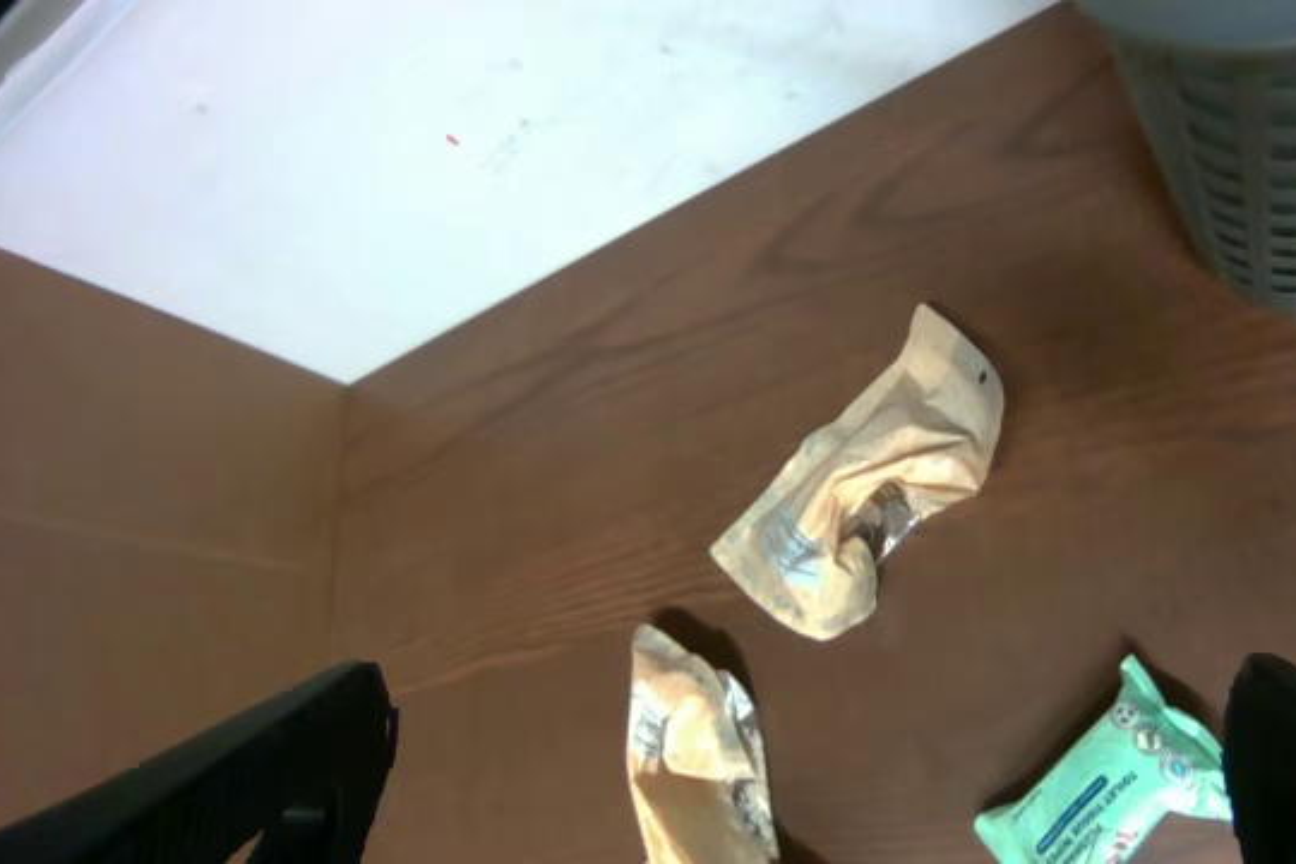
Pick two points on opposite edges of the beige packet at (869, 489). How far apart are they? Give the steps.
Actual size ~ 20.6 cm
Edges: (766, 610), (984, 357)
Size in pixels = sqrt((984 - 766)**2 + (610 - 357)**2) = 334 px
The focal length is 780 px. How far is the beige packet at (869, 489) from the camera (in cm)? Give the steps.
Depth = focal length * actual size / size in pixels = 780 * 20.6 / 334 = 48.1 cm
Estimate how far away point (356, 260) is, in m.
0.692
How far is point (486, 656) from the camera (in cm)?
63.6
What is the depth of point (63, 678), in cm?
56.9
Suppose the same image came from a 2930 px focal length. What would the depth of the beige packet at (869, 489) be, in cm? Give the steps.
Depth = focal length * actual size / size in pixels = 2930 * 20.6 / 334 = 180.7 cm
